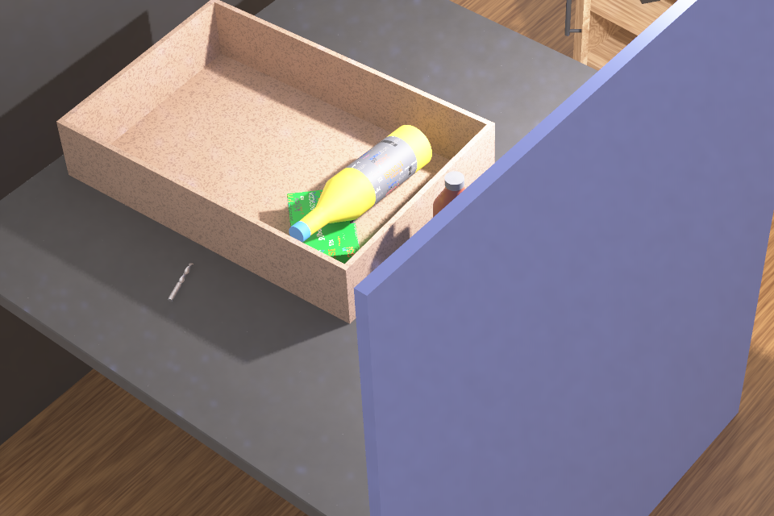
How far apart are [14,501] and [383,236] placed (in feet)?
3.594

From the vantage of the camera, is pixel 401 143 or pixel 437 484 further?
pixel 401 143

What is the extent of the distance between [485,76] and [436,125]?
0.767 ft

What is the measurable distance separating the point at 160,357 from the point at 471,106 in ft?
2.453

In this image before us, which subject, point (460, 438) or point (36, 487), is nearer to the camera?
point (460, 438)

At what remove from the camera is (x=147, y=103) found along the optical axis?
3011 millimetres

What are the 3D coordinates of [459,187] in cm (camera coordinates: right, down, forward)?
(11.0, -10.6, 260.2)

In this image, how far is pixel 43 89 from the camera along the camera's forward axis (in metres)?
3.035

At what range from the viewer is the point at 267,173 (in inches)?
114.45

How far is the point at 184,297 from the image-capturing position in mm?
2718

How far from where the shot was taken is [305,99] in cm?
303.7

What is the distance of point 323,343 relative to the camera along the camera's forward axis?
264.1 cm

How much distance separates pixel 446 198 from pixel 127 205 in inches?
22.70

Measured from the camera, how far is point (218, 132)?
2.984 meters

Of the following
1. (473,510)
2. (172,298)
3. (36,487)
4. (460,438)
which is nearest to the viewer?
(460,438)

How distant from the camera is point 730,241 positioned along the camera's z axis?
2893mm

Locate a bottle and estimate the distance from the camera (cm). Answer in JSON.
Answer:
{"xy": [367, 181], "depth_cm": 273.3}

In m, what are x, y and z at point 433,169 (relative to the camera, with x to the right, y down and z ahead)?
(0.078, -0.148, 2.899)
